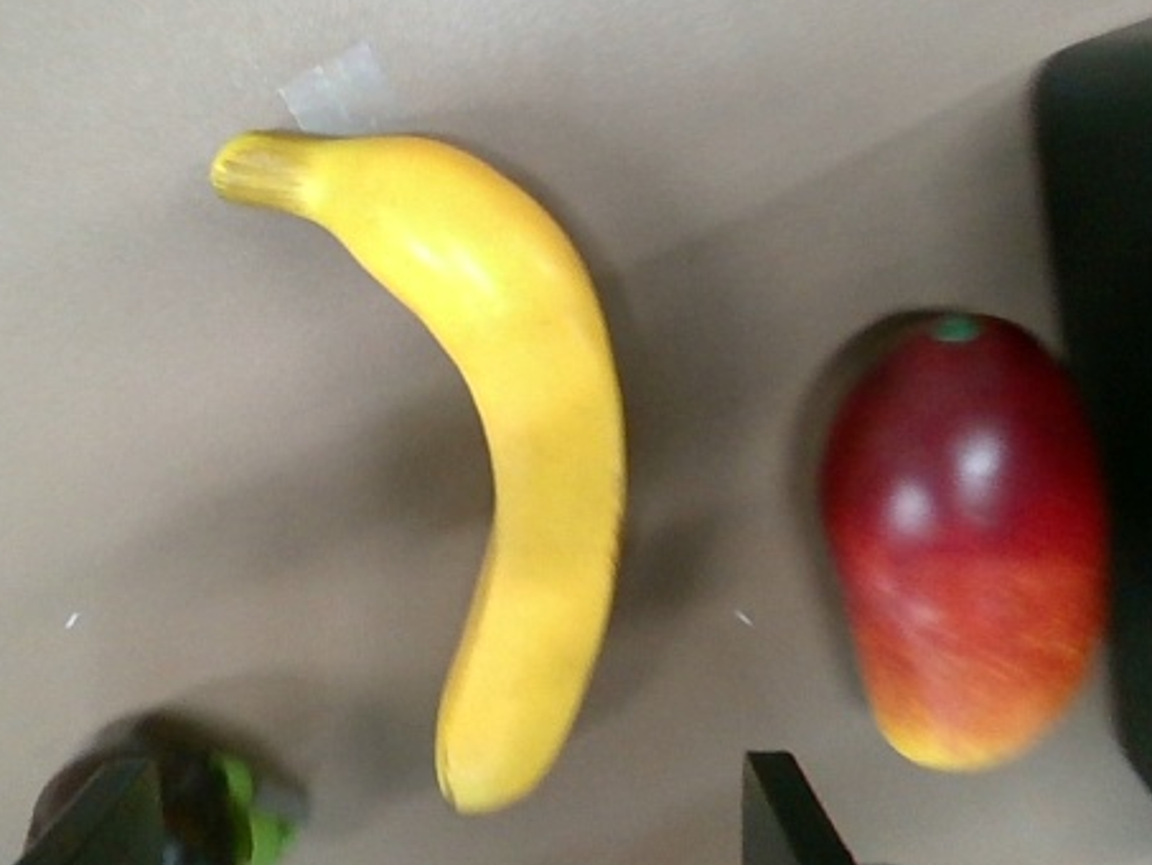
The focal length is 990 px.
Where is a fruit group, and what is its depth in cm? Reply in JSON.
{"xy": [960, 459], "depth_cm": 21.4}
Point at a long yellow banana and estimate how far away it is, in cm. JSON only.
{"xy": [451, 235], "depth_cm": 21.7}
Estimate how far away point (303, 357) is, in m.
0.254
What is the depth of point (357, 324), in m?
0.251
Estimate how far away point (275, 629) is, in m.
0.282
